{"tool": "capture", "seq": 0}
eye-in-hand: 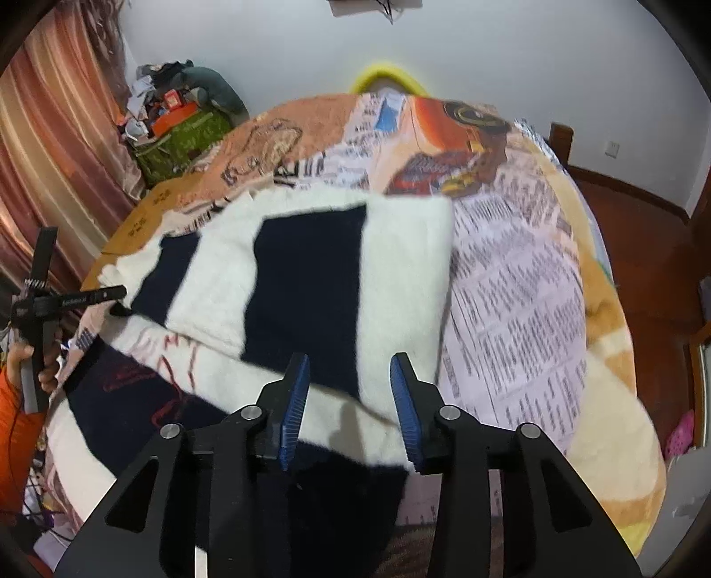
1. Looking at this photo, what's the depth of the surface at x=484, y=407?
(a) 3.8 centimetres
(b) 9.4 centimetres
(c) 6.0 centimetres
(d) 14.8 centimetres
d
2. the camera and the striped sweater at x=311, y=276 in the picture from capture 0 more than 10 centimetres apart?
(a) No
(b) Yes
b
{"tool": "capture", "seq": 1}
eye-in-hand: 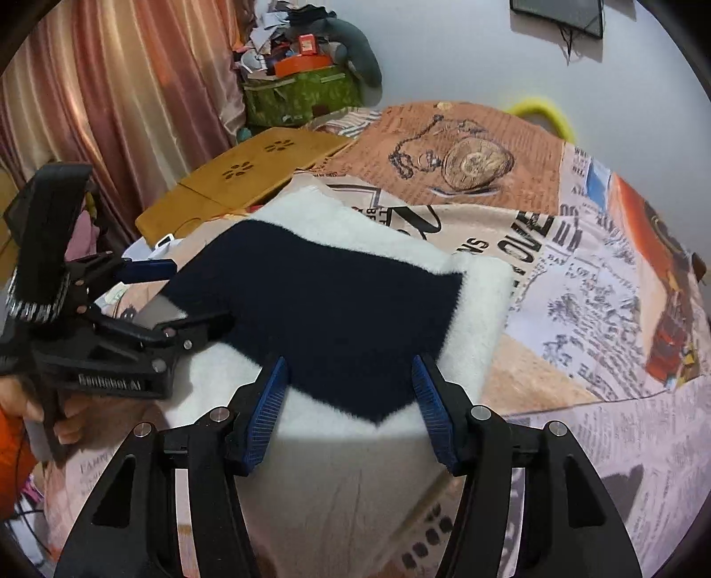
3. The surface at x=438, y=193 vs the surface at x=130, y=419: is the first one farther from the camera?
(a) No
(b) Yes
b
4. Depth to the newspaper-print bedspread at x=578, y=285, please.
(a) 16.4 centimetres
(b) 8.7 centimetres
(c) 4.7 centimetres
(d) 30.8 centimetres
a
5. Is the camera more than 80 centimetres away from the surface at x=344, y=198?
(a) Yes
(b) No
b
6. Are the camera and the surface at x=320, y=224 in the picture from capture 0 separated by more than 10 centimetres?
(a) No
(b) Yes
b
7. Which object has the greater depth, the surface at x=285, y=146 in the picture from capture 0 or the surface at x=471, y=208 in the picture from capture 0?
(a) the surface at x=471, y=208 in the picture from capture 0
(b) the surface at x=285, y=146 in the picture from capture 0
b
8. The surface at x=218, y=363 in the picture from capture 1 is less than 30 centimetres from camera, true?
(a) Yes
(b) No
a
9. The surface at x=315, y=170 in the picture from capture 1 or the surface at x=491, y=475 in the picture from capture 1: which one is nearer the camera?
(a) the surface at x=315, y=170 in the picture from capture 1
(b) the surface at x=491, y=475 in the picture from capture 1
b
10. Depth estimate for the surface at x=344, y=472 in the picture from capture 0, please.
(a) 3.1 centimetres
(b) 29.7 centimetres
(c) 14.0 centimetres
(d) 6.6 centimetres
c
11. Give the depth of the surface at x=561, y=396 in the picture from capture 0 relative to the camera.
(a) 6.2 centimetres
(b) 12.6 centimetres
b
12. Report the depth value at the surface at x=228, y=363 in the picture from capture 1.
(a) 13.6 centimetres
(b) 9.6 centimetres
a
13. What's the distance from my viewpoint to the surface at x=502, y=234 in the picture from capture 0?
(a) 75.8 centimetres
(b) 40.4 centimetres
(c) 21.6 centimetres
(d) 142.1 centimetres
c
